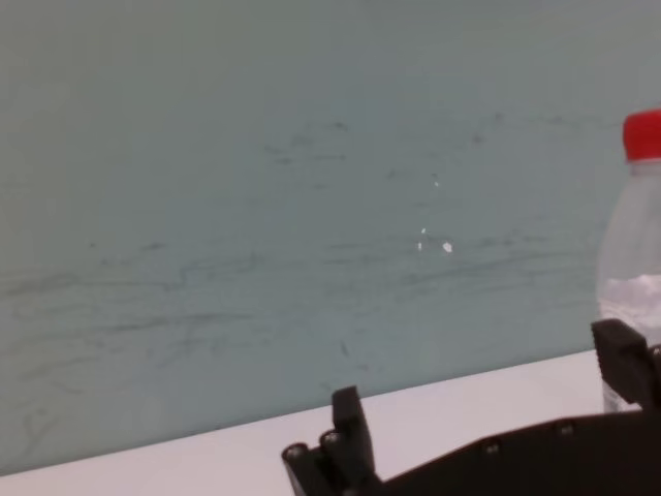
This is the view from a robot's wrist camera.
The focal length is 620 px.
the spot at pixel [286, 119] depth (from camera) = 504 millimetres
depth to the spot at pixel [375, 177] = 530 millimetres
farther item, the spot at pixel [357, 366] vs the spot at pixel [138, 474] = the spot at pixel [357, 366]
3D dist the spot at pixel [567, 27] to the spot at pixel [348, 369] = 357 millimetres
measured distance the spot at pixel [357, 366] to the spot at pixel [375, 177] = 168 millimetres
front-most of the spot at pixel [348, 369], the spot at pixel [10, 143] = the spot at pixel [10, 143]
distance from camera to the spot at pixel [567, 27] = 550 millimetres
